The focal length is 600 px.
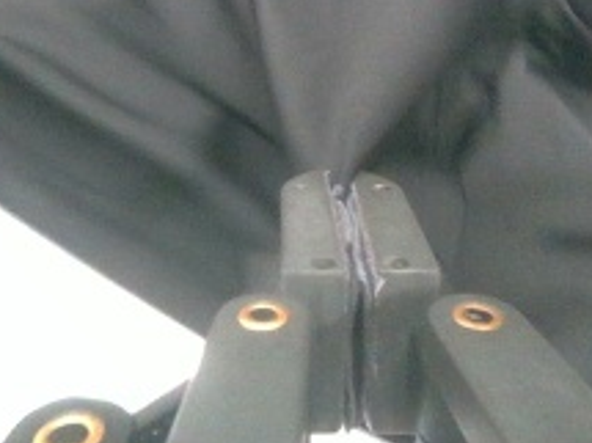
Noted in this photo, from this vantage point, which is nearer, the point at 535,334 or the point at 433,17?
the point at 535,334

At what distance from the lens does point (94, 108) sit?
16.2 centimetres

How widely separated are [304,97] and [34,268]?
8.5 centimetres

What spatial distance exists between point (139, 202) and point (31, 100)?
0.043 metres

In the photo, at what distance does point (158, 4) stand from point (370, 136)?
0.080 m

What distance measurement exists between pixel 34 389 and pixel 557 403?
0.105 meters

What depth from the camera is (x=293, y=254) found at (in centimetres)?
8.5

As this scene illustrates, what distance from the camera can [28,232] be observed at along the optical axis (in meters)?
0.140

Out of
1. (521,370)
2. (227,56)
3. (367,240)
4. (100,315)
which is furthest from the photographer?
(227,56)

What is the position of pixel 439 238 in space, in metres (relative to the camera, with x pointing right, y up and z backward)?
(0.040, -0.004, -0.172)

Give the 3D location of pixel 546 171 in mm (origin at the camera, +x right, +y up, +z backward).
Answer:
(77, 15, -185)

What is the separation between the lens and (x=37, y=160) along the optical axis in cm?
15.2

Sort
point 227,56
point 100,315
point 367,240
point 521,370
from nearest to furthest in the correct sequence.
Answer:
point 521,370 → point 367,240 → point 100,315 → point 227,56

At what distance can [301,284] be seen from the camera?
8.1 cm

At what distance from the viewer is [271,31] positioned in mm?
180

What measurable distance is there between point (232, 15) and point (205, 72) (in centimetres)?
2.5

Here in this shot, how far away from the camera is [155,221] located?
152 mm

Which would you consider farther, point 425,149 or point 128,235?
point 425,149

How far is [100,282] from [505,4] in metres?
0.160

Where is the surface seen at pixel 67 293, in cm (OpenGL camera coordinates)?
(-5.2, -1.6, -13.5)

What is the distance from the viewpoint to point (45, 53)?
164 mm

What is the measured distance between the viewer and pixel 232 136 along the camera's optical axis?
16.9 cm

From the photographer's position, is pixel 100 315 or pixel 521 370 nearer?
pixel 521 370
